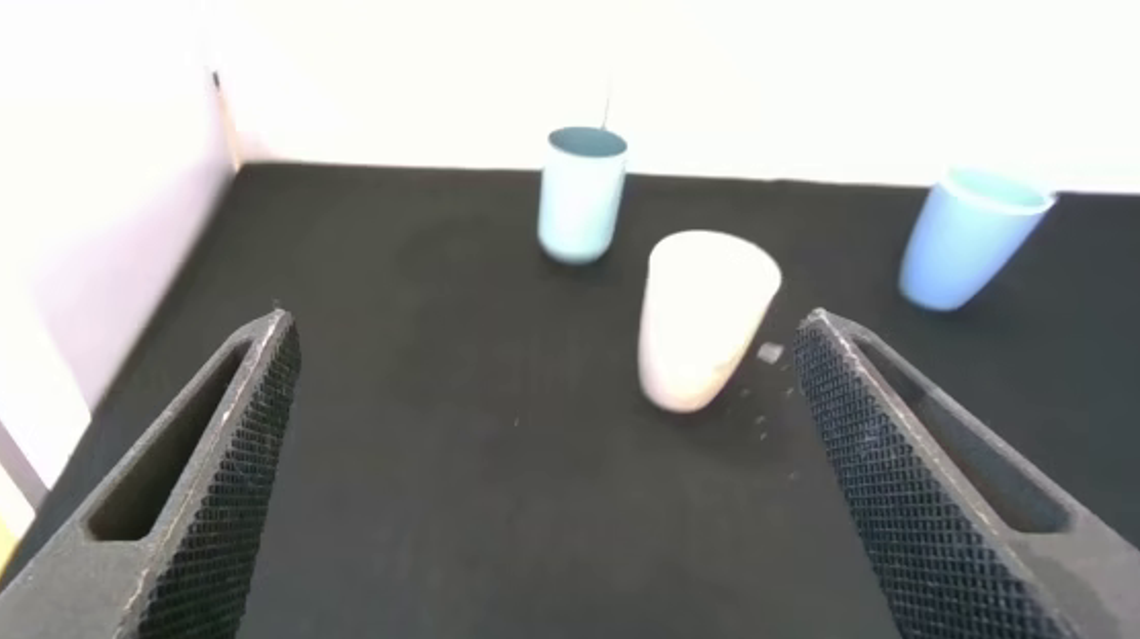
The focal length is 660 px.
12 cm of clearance, enough for the blue cup at (983,211)? Write 1 for yes and 0 for no. Answer: 1
If I'm looking through this camera, how far away is the blue cup at (983,211)? (Unit: centimetres) Tell me briefly. Answer: 48.4 cm from the camera.
